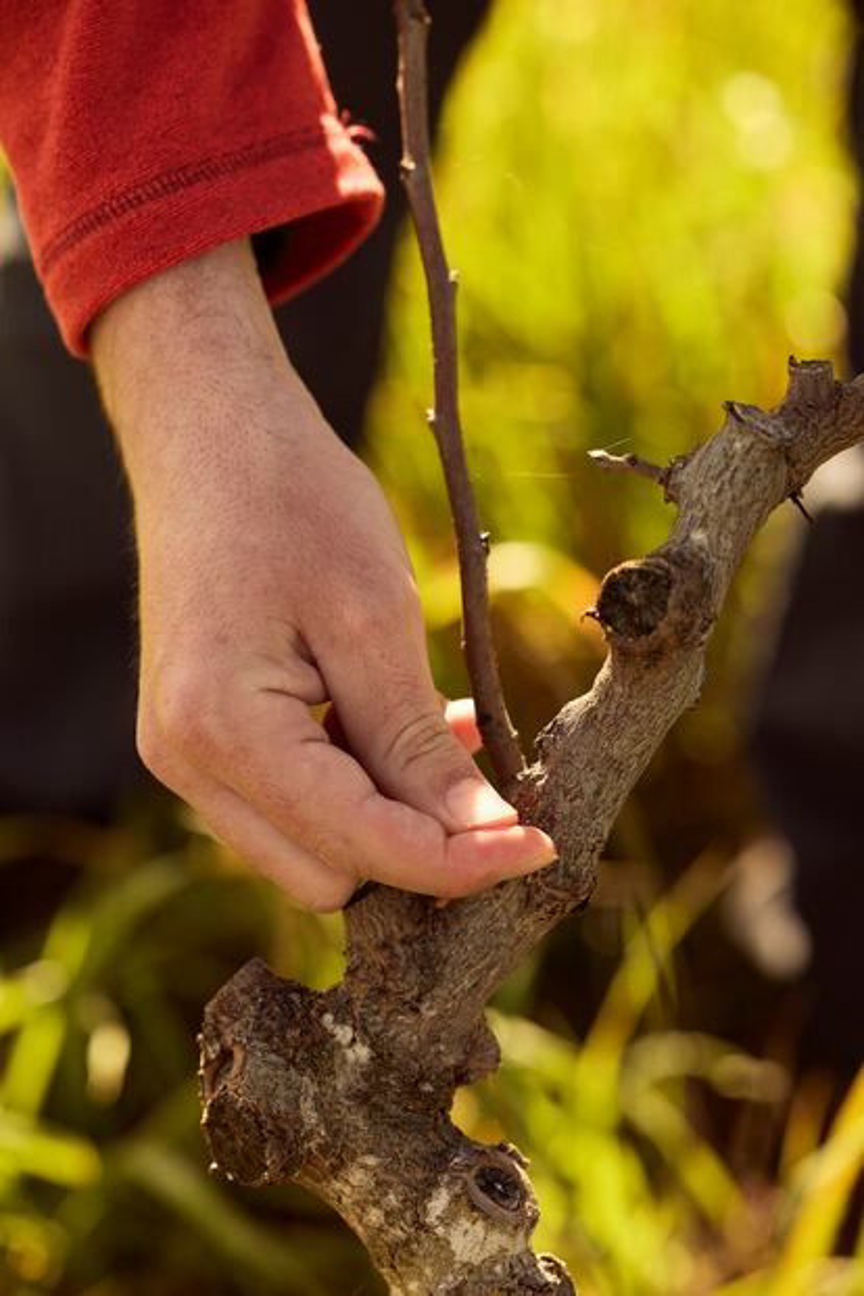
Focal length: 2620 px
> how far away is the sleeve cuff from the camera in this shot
0.872 m
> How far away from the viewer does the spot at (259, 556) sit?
0.825 m
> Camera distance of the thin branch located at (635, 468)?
0.812 m
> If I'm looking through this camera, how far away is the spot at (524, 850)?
0.782 m
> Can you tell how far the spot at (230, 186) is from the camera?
0.879 m
